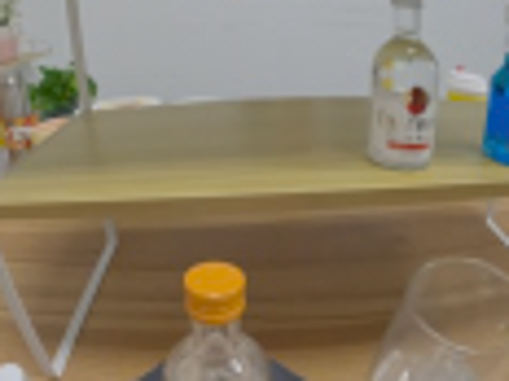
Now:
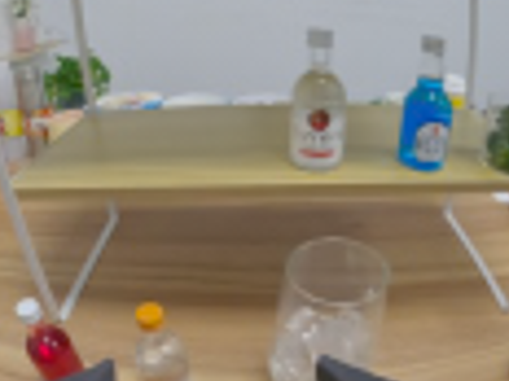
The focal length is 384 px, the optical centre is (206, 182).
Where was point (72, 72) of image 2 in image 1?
[57, 84]
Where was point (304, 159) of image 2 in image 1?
[393, 155]
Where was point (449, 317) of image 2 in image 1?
out of view
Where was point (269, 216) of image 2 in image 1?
[298, 234]
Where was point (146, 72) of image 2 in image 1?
[134, 85]
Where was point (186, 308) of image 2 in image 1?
hidden
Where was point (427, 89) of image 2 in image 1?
out of view
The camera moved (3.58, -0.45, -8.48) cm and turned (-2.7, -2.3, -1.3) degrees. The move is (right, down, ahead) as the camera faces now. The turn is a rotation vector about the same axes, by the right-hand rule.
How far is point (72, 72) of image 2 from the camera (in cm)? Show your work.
In image 1: (57, 84)
Lens distortion: too large to triangulate
Depth by eye: about 139.1 cm
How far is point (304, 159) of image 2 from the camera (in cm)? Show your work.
In image 1: (393, 155)
Lens distortion: too large to triangulate
Depth by eye: about 26.4 cm
